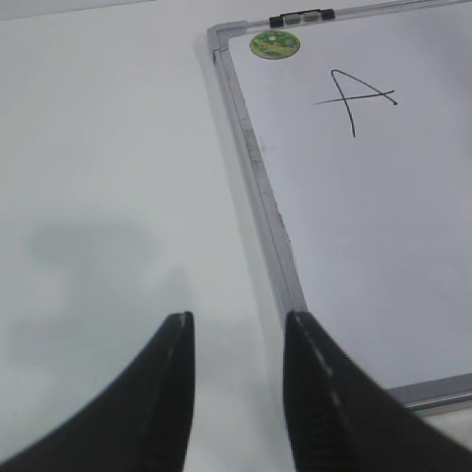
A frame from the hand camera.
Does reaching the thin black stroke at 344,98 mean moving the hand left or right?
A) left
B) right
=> B)
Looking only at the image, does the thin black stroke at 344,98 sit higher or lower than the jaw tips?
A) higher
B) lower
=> A)
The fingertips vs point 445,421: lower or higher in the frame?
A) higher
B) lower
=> A)
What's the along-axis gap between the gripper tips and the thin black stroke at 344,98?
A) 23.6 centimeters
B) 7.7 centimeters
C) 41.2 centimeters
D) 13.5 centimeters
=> C)
